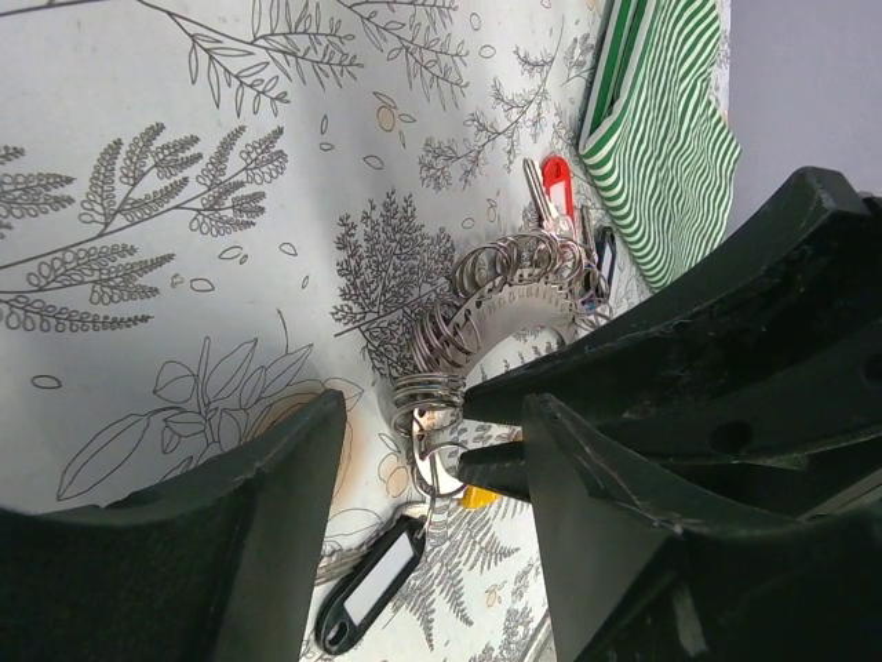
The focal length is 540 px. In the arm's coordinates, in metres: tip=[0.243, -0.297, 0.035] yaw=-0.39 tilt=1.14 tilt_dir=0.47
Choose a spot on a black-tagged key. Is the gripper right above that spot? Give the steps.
Black-tagged key: at (363, 593)
Going straight down, the gripper lands at: (367, 394)
Offset right in the picture ≈ -0.003 m
Offset up in the picture ≈ -0.064 m
Picture right, in the arm's axes = (cos(yaw), sin(yaw)) = (cos(-0.39), sin(-0.39)) = (0.925, -0.380)
Picture up, in the arm's axes = (-sin(yaw), cos(yaw)) = (0.380, 0.925)
Move = offset right * picture right + offset up * picture up = -0.003 * (0.925, -0.380) + (-0.064) * (0.380, 0.925) = (-0.027, -0.058) m
Target = tip + move = (0.243, -0.297) + (-0.027, -0.058) = (0.216, -0.355) m
Distance to move = sqrt((-0.027)^2 + (-0.058)^2) = 0.064 m
Lined up (within 0.02 m)? 0.064 >= 0.02, so no
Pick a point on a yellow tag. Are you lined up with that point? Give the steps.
Yellow tag: at (470, 499)
Going straight down, the gripper lands at: (367, 394)
Offset right in the picture ≈ 0.051 m
Offset up in the picture ≈ -0.050 m
Picture right, in the arm's axes = (cos(yaw), sin(yaw)) = (cos(-0.39), sin(-0.39)) = (0.925, -0.380)
Picture up, in the arm's axes = (-sin(yaw), cos(yaw)) = (0.380, 0.925)
Move = offset right * picture right + offset up * picture up = 0.051 * (0.925, -0.380) + (-0.050) * (0.380, 0.925) = (0.028, -0.066) m
Target = tip + move = (0.243, -0.297) + (0.028, -0.066) = (0.271, -0.363) m
Distance to move = sqrt(0.028^2 + (-0.066)^2) = 0.072 m
Lined up (within 0.02 m)? 0.072 >= 0.02, so no
